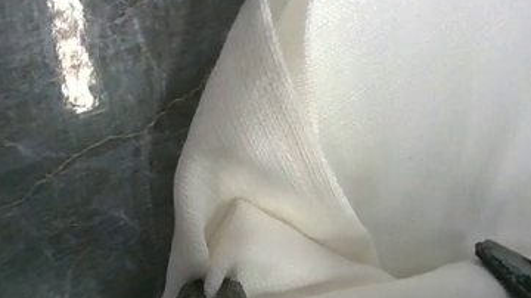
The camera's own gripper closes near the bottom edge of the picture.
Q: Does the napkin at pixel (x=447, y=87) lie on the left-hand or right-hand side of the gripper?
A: Right, as far as I can tell.
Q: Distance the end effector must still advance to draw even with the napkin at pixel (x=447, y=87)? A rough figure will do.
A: 0.06 m along the approach axis.
